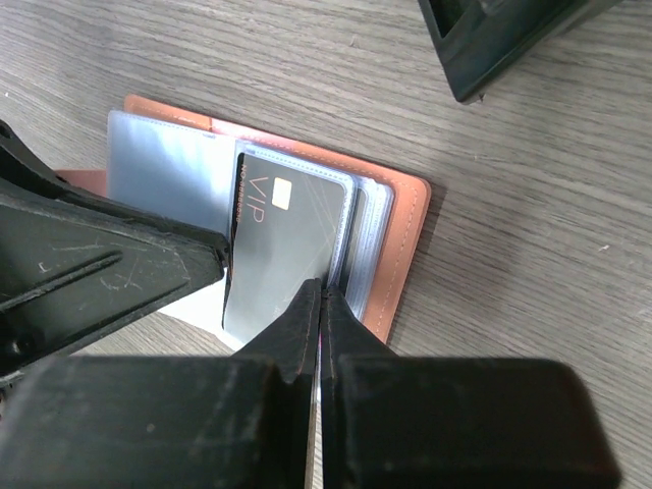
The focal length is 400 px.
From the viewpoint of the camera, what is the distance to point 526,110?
116mm

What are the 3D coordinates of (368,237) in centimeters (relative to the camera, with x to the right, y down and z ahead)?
(1.4, -0.2, 14.2)

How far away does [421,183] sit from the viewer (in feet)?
0.436

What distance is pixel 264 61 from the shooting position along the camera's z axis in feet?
0.520

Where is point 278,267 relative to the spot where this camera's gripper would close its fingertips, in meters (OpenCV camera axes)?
(-0.017, -0.008, 0.014)

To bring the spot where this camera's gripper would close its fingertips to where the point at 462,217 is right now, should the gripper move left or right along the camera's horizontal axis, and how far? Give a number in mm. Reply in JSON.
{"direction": "right", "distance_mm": 47}

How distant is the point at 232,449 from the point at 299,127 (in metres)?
0.141

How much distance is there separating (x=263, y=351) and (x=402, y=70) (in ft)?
0.333

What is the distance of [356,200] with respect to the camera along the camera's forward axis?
14.1cm

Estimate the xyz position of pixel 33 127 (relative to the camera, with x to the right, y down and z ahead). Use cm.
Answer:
(-19.2, -7.6, 25.7)

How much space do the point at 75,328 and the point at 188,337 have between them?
0.266 feet

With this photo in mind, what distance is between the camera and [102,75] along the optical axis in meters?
0.211

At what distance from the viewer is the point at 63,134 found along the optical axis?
24.1 centimetres

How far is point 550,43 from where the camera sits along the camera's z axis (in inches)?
4.33

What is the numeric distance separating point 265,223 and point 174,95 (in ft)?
0.270

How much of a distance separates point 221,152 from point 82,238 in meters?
0.061

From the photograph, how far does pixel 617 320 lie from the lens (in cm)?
11.6

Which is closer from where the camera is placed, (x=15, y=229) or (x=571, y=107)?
(x=571, y=107)

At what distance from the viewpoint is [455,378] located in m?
0.033

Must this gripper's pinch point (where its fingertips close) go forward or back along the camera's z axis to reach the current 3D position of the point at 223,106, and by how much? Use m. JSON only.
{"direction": "forward", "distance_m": 0.024}

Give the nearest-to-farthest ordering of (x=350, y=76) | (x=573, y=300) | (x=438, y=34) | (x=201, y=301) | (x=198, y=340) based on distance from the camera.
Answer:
(x=438, y=34) < (x=573, y=300) < (x=350, y=76) < (x=201, y=301) < (x=198, y=340)

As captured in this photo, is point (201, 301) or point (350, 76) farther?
point (201, 301)

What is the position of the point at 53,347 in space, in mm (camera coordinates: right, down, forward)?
(-98, 37, 141)

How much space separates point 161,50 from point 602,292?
203mm

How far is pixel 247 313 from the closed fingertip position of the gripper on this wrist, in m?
0.045

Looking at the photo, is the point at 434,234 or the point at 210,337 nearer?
the point at 434,234

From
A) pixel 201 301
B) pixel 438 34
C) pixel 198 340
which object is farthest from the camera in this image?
pixel 198 340
